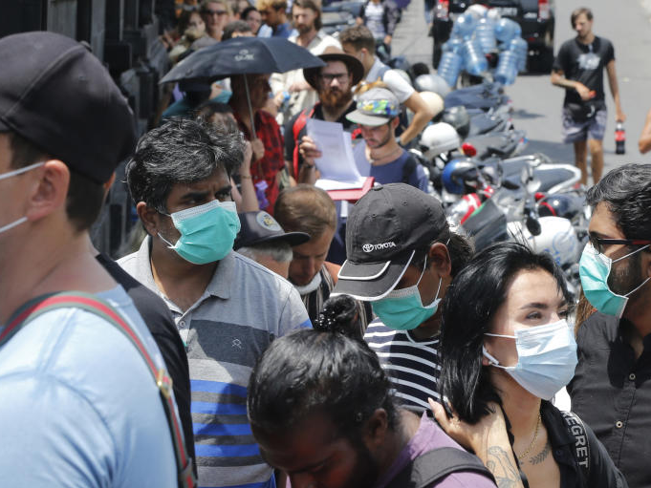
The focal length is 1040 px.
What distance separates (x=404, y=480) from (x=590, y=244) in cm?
187

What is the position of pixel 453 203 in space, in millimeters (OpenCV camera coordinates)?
(1014, -318, 8260)

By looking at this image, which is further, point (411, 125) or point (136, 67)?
point (136, 67)

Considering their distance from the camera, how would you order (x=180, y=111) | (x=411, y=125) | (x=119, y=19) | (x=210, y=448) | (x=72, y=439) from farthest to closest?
(x=119, y=19), (x=411, y=125), (x=180, y=111), (x=210, y=448), (x=72, y=439)

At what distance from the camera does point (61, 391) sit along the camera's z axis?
1402 mm

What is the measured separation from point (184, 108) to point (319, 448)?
460 cm

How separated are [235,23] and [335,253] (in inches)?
200

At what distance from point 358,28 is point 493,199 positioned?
2079 mm

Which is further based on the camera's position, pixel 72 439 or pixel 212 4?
pixel 212 4

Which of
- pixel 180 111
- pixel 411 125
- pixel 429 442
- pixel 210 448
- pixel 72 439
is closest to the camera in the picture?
pixel 72 439

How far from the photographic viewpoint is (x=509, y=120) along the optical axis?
1191 cm

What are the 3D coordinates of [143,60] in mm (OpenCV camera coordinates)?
(-2041, -2062, 11650)

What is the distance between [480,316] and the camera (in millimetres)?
2803

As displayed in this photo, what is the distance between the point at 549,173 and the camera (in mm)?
8982

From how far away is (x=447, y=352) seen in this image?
2849 millimetres

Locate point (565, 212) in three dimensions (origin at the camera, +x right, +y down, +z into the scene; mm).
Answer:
(1886, -247, 8217)

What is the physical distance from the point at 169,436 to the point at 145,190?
72.1 inches

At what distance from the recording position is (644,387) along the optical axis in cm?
342

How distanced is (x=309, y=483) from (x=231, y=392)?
999mm

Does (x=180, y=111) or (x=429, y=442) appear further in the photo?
(x=180, y=111)

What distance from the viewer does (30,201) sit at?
5.26ft

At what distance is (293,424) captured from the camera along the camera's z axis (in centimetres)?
207

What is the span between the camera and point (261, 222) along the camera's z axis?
158 inches
